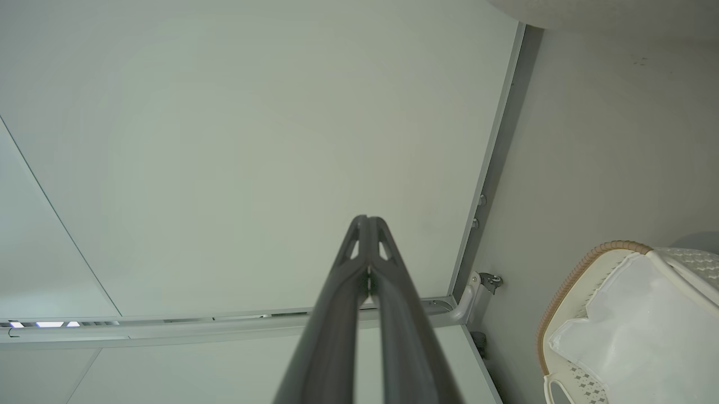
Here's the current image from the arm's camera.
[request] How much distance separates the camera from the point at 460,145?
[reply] It's 71.3 cm away.
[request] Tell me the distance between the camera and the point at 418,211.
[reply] I'd estimate 80.9 cm.
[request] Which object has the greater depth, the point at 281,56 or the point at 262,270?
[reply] the point at 262,270
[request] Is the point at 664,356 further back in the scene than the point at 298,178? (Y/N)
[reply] N
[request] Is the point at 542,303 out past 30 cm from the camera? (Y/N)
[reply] Y
